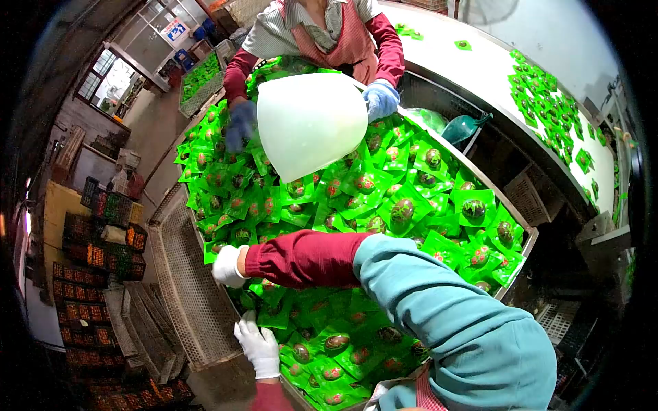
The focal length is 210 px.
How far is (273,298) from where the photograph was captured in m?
0.402

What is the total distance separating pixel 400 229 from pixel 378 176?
0.397 feet

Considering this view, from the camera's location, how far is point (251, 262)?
1.047ft

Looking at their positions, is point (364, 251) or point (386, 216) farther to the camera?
point (386, 216)

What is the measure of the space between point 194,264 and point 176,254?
0.735 feet

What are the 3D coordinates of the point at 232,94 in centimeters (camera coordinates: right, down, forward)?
(-25.9, -29.5, 49.9)

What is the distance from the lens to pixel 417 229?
0.384 m

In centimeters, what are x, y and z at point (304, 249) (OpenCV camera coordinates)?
(-2.9, 7.4, 30.5)

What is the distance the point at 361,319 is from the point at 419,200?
0.252 m

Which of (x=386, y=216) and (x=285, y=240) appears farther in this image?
(x=386, y=216)

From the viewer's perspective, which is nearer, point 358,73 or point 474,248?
point 474,248

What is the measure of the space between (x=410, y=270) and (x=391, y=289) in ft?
0.102

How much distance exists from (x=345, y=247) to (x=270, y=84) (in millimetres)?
272

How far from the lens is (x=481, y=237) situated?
1.081 ft

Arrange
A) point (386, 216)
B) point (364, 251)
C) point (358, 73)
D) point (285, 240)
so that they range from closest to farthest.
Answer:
point (364, 251) < point (285, 240) < point (386, 216) < point (358, 73)

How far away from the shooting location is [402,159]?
0.428 meters

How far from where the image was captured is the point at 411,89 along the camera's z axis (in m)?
0.870

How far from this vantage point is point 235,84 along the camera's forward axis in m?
0.508

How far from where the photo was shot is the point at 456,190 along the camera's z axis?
14.54 inches

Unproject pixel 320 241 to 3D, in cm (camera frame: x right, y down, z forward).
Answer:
(-0.5, 6.2, 30.6)

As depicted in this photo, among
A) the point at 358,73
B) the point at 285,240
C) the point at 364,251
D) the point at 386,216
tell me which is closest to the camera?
the point at 364,251

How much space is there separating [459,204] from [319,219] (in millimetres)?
296

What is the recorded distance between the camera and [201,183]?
59.4 centimetres
